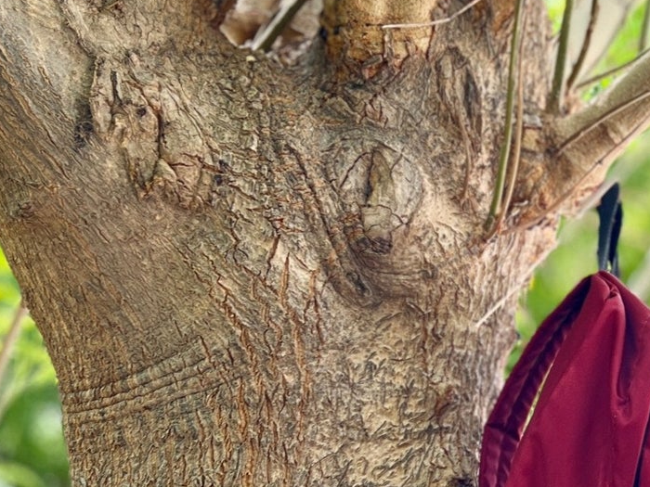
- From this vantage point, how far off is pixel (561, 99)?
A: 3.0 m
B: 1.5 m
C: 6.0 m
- B
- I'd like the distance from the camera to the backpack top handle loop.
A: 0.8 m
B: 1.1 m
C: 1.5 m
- C
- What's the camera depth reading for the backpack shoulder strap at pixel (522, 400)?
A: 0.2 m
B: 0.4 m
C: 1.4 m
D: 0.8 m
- C
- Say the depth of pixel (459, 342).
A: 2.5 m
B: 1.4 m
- B
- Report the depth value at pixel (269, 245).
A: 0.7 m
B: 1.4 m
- B
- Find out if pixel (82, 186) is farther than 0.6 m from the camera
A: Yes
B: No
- A
